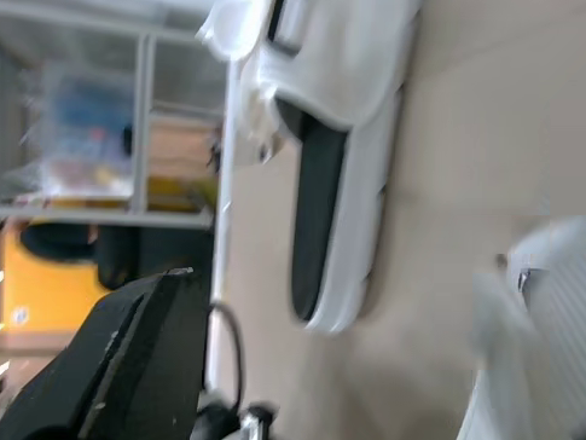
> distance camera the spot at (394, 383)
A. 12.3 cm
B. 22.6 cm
B. 22.6 cm
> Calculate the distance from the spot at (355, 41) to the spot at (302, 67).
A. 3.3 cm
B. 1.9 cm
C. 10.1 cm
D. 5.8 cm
A. 3.3 cm
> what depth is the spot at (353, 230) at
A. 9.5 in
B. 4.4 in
A. 9.5 in
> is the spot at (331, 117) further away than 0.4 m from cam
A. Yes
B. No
B. No
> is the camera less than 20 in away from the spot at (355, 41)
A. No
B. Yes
B. Yes
